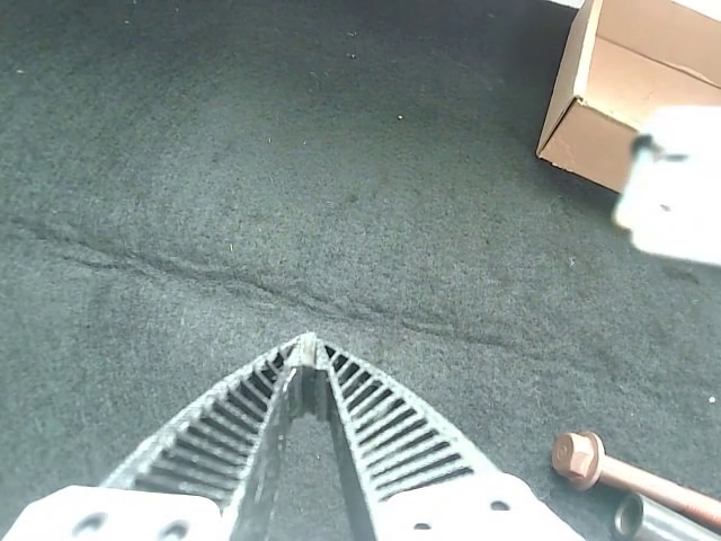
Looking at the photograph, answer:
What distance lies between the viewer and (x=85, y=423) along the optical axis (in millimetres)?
207

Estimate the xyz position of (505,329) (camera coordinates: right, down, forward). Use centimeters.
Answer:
(7.9, 3.4, 26.4)

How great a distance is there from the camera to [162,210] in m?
0.261

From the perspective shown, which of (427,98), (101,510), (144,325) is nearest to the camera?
(101,510)

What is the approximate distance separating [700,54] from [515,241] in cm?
26.5

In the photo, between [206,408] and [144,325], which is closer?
[206,408]

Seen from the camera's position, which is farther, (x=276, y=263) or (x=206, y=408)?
(x=276, y=263)

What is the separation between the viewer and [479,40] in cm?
39.3

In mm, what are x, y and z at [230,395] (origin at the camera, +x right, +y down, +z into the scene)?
(-25, 27, 104)

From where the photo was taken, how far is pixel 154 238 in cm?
25.2

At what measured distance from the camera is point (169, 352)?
0.227 meters

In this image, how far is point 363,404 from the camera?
0.105m

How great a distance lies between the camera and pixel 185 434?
9.2 cm

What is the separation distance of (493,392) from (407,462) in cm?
16.8

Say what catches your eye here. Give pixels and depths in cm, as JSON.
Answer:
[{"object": "black counter", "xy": [225, 169], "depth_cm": 28.1}]

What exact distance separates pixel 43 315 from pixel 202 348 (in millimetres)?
70

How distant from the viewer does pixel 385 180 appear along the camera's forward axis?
0.982 ft

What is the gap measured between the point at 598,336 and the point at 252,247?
0.623ft
